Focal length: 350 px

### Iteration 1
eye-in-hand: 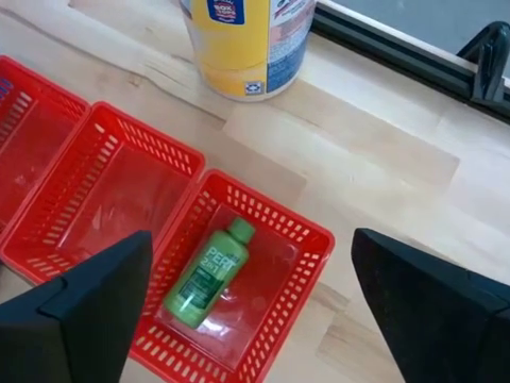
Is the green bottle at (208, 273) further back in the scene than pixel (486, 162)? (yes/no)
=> no
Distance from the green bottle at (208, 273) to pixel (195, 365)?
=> About 7.4 centimeters, straight-line.
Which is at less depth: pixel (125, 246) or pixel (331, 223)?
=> pixel (125, 246)
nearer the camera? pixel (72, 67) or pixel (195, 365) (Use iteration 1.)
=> Pixel (195, 365) is nearer.
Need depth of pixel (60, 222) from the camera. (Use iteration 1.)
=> I'd estimate 30.7 centimeters.

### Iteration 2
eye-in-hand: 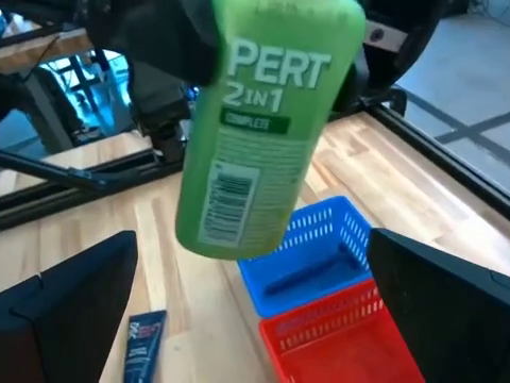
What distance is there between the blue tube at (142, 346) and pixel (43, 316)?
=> About 34.9 centimeters, straight-line.
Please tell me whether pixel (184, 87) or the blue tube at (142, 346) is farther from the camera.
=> It's pixel (184, 87).

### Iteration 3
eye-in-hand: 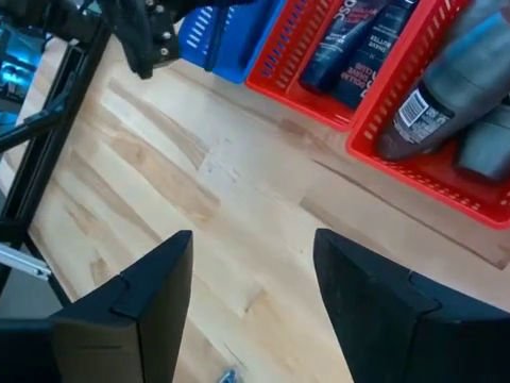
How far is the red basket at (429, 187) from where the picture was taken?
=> 23.5 centimeters from the camera.
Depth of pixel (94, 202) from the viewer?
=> About 49.8 centimeters.
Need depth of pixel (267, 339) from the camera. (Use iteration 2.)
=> Somewhere near 31.3 centimeters.
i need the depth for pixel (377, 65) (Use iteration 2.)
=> I'd estimate 18.0 centimeters.
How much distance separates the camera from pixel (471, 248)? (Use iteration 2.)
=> That's 42.9 centimeters.
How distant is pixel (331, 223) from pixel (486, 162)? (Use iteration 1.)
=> Approximately 15.6 centimeters.
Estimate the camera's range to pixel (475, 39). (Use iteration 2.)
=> That's 282.5 centimeters.
